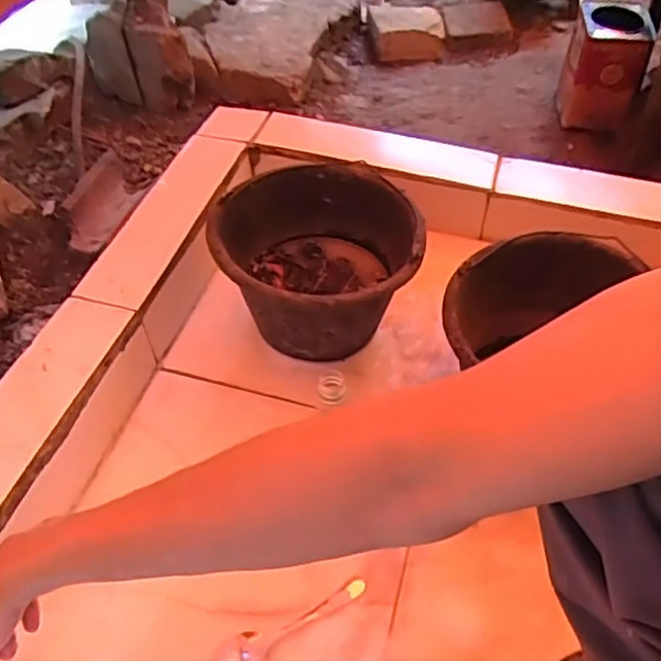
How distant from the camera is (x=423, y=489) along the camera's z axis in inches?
11.28

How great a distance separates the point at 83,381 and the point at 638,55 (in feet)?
4.651

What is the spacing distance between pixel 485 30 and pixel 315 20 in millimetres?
588

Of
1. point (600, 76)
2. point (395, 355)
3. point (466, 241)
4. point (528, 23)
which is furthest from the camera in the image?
point (528, 23)

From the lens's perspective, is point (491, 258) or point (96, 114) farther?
point (96, 114)

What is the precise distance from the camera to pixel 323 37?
181.6 cm

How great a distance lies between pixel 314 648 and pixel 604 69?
140.9 centimetres

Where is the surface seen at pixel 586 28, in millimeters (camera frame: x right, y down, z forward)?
(627, -740, 1575)

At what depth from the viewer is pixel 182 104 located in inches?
63.99

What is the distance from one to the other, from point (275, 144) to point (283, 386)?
0.435m

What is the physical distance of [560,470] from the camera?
0.820 feet

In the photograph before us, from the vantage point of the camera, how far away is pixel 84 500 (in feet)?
2.566

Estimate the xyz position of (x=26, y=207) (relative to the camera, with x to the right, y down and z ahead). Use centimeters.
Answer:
(-60.6, -24.5, 130.0)

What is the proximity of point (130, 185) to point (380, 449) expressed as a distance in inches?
48.79

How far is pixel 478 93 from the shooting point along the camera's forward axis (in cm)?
174.9

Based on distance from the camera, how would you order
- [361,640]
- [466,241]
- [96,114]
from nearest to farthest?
[361,640] → [466,241] → [96,114]

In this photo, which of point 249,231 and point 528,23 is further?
point 528,23

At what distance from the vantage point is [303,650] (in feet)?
2.180

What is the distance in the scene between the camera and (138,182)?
1.391m

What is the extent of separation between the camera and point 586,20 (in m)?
1.562

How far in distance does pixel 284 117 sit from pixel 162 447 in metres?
0.588

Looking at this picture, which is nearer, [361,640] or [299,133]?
[361,640]

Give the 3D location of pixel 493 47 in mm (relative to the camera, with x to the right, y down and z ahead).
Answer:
(513, -888, 2025)
